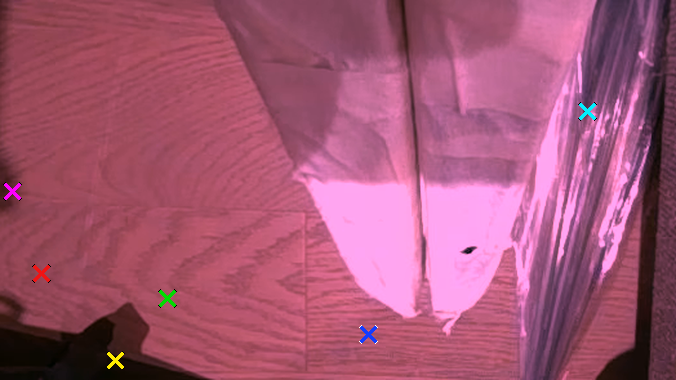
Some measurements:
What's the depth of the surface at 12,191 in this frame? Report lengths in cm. about 72 centimeters
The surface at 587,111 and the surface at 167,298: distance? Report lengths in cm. about 36 centimeters
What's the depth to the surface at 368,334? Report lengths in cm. about 68 centimeters
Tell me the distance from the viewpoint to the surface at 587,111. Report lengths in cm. about 58 centimeters
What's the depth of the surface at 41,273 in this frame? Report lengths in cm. about 72 centimeters
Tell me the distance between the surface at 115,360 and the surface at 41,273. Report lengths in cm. about 9 centimeters
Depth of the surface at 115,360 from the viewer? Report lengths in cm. about 71 centimeters
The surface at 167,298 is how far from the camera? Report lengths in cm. about 70 centimeters
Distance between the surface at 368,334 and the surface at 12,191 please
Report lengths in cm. about 30 centimeters
